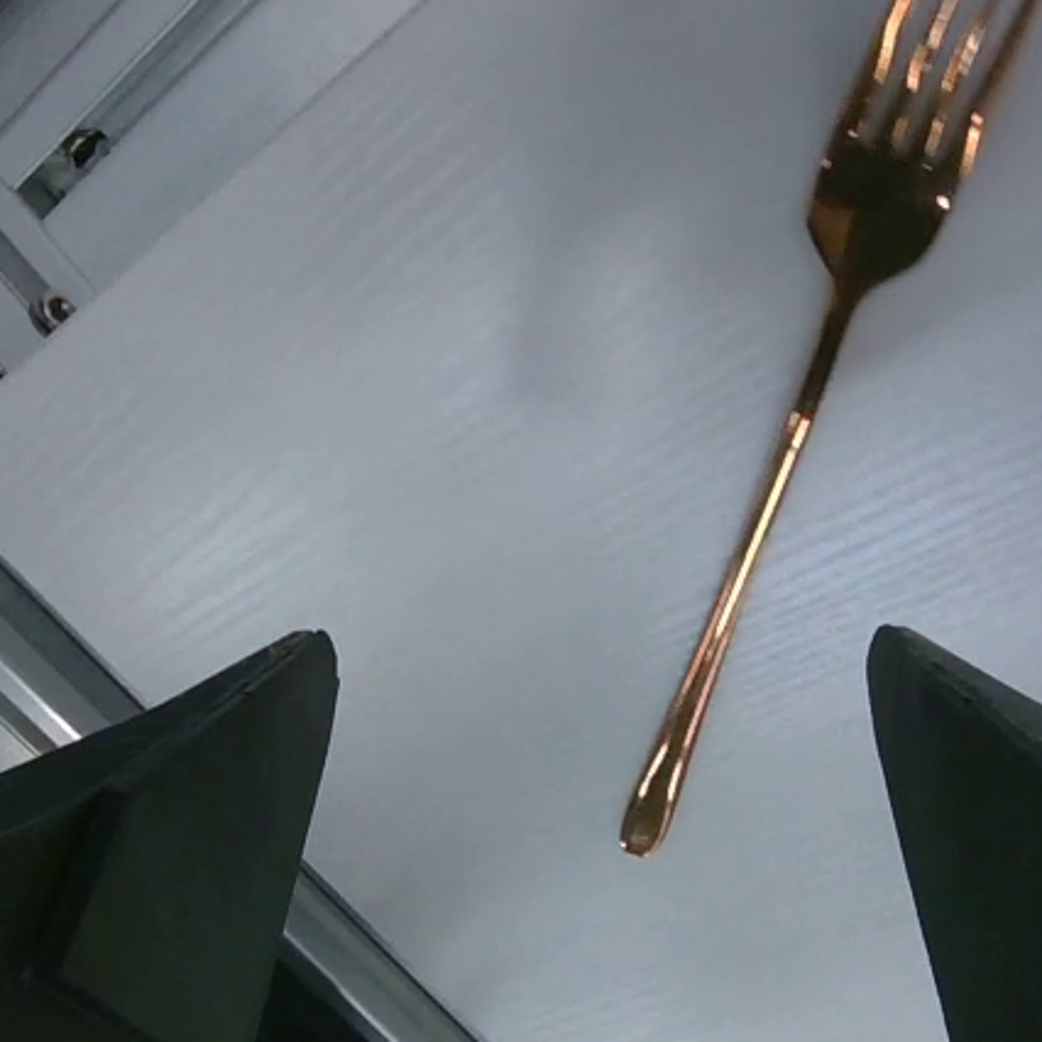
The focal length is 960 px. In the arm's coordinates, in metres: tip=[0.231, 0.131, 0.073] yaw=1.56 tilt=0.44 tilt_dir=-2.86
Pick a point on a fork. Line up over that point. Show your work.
Fork: pixel (903, 150)
Where the gripper would land: (639, 496)
Offset right in the picture ~ 0.045 m
Offset up in the picture ~ 0.068 m
Picture right, in the arm's axes = (cos(yaw), sin(yaw)) = (cos(1.56), sin(1.56)) = (0.011, 1.000)
Picture up, in the arm's axes = (-sin(yaw), cos(yaw)) = (-1.000, 0.011)
Move = offset right * picture right + offset up * picture up = 0.045 * (0.011, 1.000) + 0.068 * (-1.000, 0.011) = (-0.068, 0.046) m
New position = tip + move = (0.231, 0.131) + (-0.068, 0.046) = (0.163, 0.177) m
Length of the move = sqrt((-0.068)**2 + 0.046**2) = 0.082 m
Lined up before the move (within 0.02 m)? 0.082 >= 0.02, so no
